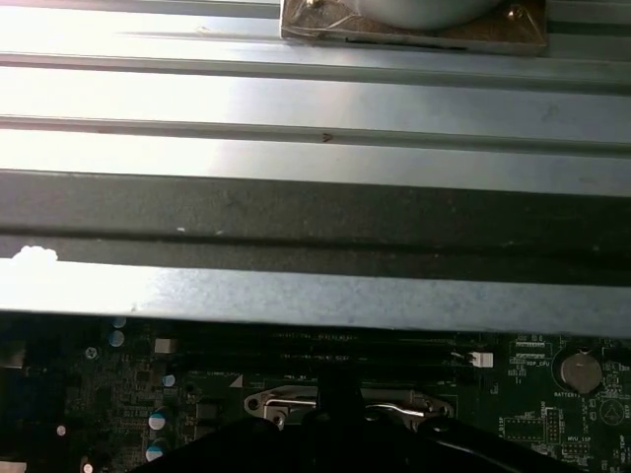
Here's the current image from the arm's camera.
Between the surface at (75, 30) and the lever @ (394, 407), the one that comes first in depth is the lever @ (394, 407).
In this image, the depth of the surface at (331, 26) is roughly 9.1 inches.
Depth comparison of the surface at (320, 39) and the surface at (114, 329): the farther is the surface at (320, 39).
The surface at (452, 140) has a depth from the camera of 9.4 inches.
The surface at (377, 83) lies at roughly 9.4 inches from the camera.
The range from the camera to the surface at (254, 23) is 9.5 inches.
